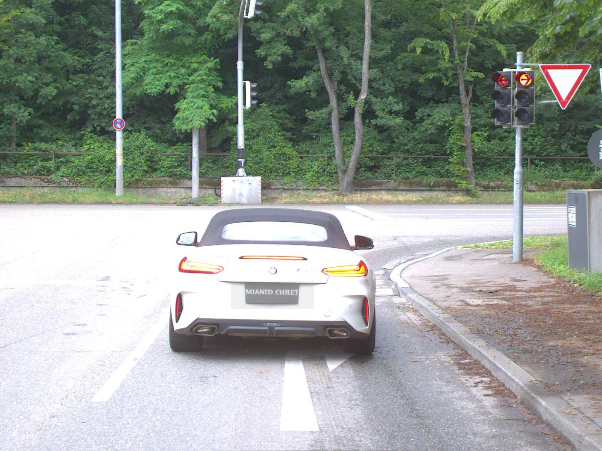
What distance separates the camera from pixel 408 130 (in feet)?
157

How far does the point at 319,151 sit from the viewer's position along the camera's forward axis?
4875 cm

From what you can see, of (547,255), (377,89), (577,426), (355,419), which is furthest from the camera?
(377,89)

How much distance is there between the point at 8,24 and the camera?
45.0m

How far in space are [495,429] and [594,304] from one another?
24.2 ft

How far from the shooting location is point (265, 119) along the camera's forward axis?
4807 cm

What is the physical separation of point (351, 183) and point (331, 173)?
39.3 inches

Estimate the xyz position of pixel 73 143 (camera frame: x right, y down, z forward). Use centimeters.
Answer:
(-857, -307, 4861)

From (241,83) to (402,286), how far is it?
32.2 meters

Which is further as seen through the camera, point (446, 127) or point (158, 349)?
point (446, 127)

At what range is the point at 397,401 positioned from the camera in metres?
9.41

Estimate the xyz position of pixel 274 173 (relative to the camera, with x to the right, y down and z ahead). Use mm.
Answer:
(-984, -1913, 47450)

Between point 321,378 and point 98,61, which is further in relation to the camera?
point 98,61

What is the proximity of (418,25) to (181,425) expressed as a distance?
41.0 metres

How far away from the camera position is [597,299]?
15.8m

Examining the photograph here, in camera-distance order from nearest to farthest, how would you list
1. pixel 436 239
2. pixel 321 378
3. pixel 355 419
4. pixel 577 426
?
pixel 577 426
pixel 355 419
pixel 321 378
pixel 436 239

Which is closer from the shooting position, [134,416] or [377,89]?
[134,416]

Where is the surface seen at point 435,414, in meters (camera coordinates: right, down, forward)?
(0.93, 1.29, 8.88)

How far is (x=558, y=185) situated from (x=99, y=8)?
19.3 meters

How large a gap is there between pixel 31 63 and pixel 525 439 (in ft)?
134

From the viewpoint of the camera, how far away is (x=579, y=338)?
39.7 ft

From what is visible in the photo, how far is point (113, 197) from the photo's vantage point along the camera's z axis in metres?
45.6

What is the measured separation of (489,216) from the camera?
123 ft
